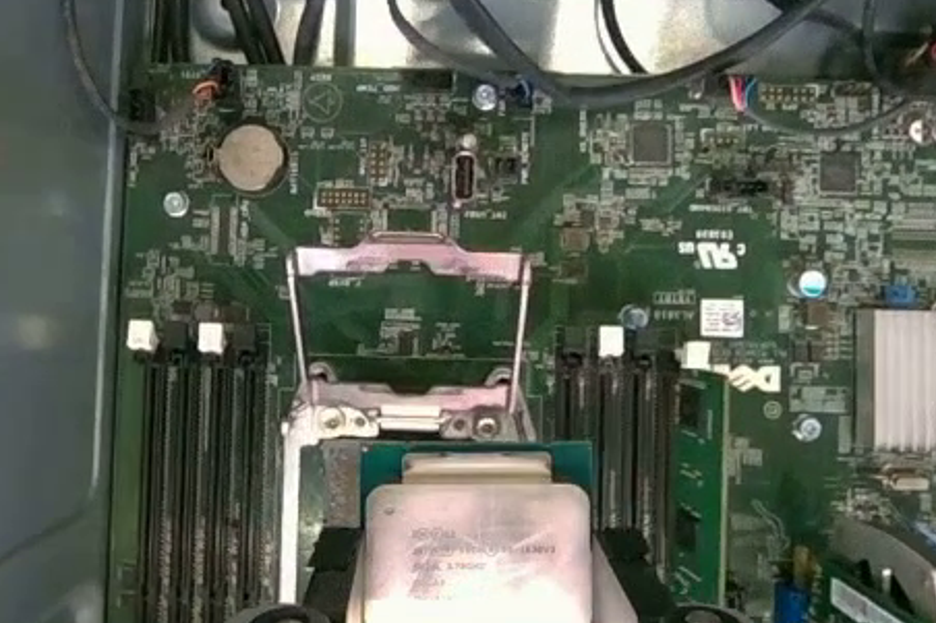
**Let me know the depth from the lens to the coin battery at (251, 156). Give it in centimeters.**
24.8 centimeters, roughly.

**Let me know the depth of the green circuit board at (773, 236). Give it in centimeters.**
25.1 centimeters, roughly.

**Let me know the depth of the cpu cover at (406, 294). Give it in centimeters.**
25.1 centimeters, roughly.

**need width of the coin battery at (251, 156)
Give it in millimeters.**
About 22 millimeters across.

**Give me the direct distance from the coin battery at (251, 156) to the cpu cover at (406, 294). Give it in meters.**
roughly 0.063 meters

